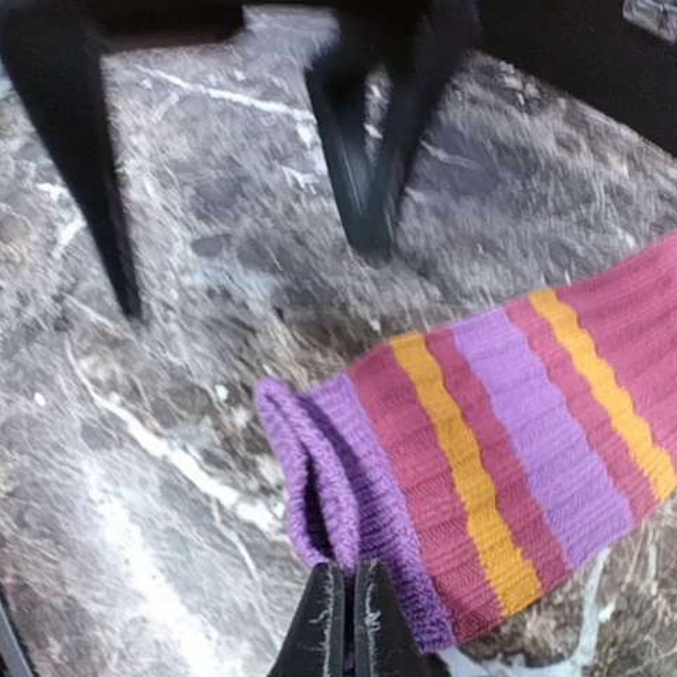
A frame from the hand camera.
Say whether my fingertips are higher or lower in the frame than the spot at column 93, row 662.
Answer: In the frame, the fingertips appear higher than the spot at column 93, row 662.
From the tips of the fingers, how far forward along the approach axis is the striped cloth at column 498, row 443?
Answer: About 3.6cm, forward only.
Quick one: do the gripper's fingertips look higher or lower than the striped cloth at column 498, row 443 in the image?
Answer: In the image, the gripper's fingertips appear lower than the striped cloth at column 498, row 443.
